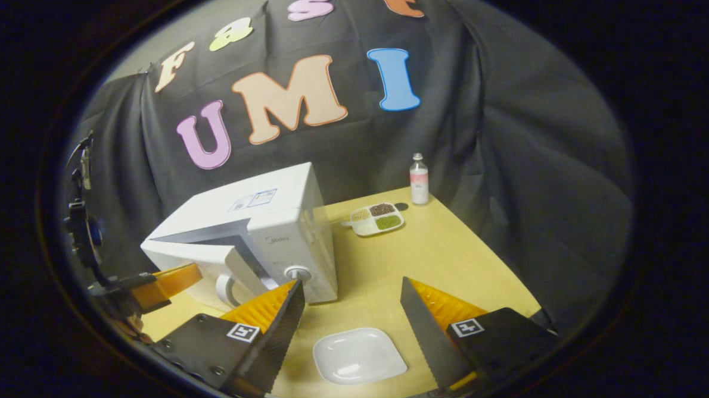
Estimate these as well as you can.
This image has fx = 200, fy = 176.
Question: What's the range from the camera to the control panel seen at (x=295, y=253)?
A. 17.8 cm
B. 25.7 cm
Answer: B.

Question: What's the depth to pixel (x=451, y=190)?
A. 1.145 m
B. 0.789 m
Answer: B.

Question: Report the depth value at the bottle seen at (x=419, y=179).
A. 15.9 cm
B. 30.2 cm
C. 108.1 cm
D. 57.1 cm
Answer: D.

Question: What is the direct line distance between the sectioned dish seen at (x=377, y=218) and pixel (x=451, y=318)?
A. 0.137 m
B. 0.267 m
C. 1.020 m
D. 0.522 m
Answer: D.

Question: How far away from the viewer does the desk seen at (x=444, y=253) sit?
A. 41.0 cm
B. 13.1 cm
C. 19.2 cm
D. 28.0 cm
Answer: A.

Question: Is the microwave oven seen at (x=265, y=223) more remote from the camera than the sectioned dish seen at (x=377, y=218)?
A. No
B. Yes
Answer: A.

